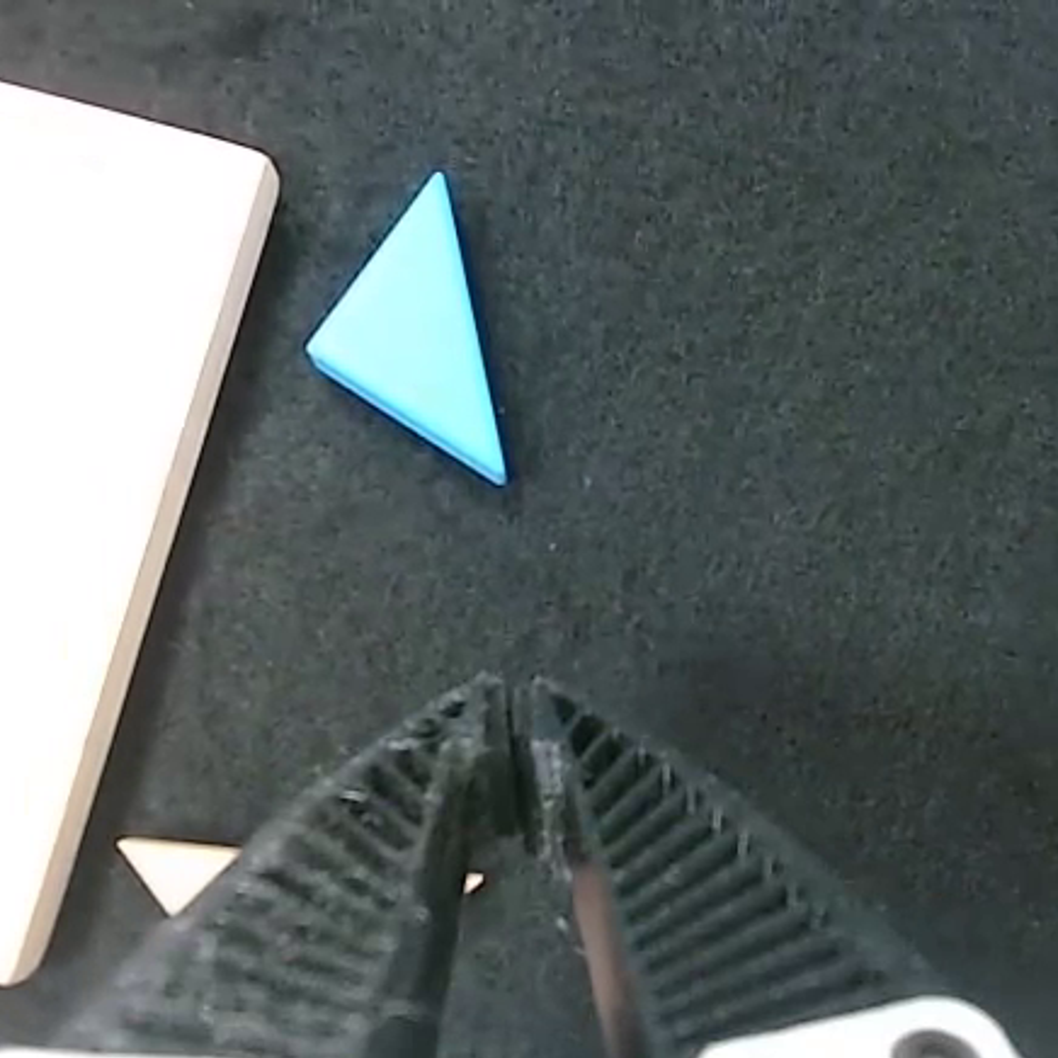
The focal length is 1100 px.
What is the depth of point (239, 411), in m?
0.164
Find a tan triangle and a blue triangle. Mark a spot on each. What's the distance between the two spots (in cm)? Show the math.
Tan triangle: at (178, 872), depth ≈ 14.8 cm
Blue triangle: at (399, 345), depth ≈ 15.9 cm
Difference across the image ≈ 7.8 cm
Depth difference = 15.9 - 14.8 = 1.1 cm
Straight-line distance = sqrt(difference across the image^2 + depth difference^2) = sqrt(7.8^2 + 1.1^2) = 7.9 cm
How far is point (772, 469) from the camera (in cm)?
16.8
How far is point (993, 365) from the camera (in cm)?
17.3
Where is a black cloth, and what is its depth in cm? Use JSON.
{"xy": [937, 340], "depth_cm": 17.3}
